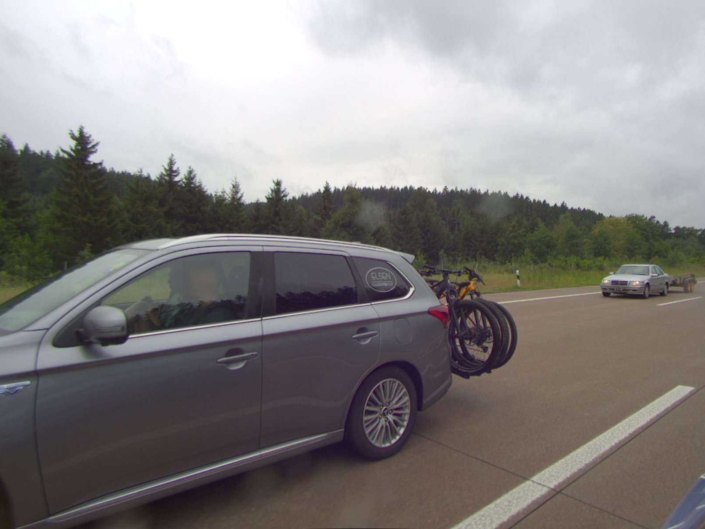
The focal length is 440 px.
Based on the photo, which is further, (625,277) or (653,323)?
(625,277)

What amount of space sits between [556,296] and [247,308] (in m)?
16.7

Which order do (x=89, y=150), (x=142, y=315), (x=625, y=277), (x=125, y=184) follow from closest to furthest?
(x=142, y=315)
(x=625, y=277)
(x=89, y=150)
(x=125, y=184)

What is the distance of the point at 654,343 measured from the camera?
7778 millimetres

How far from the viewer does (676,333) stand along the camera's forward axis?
896cm

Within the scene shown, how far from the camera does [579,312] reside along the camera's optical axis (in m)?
12.3

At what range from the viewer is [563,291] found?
68.3 ft

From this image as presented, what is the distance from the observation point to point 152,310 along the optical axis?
3098mm

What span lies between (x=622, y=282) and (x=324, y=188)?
47.7 meters

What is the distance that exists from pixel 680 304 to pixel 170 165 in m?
49.8

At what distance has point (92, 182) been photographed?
38452 millimetres

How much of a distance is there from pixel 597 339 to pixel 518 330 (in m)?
1.50

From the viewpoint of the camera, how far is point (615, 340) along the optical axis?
815 cm

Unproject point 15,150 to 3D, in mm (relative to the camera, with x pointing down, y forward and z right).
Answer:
(-9344, 37714, -28575)

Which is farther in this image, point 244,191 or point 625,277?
point 244,191

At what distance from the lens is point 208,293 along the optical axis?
13.4 ft

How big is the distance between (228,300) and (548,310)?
1143cm

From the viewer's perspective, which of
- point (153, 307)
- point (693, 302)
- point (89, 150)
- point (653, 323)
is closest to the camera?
point (153, 307)

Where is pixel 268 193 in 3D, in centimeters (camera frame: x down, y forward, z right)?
(-929, 6005, -1148)

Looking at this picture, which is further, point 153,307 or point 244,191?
point 244,191

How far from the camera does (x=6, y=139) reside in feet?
123

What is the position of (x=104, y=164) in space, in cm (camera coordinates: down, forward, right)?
(-840, 3841, -2156)

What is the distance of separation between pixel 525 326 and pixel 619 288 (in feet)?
38.3
